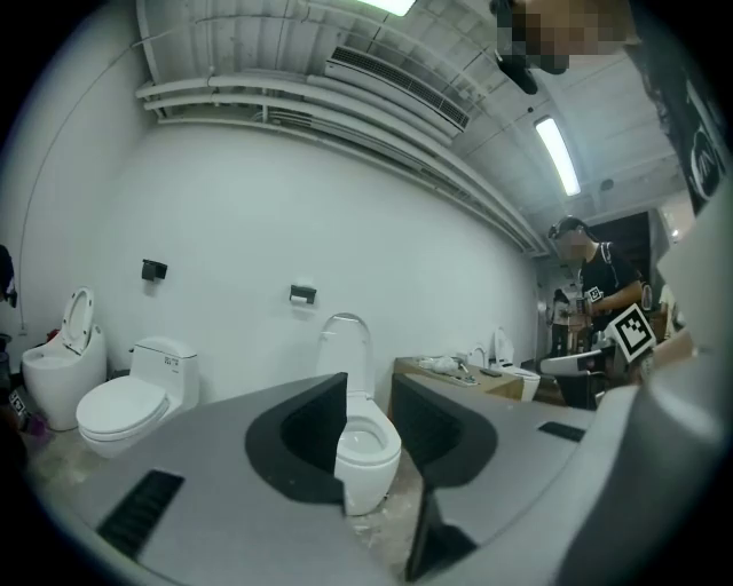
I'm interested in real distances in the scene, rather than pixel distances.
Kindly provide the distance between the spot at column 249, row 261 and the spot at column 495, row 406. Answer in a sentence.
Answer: They're about 135.7 cm apart.
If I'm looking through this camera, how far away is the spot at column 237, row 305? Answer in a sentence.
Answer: It's 99.7 cm away.
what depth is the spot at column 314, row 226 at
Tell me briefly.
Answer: 125.9 cm, roughly.
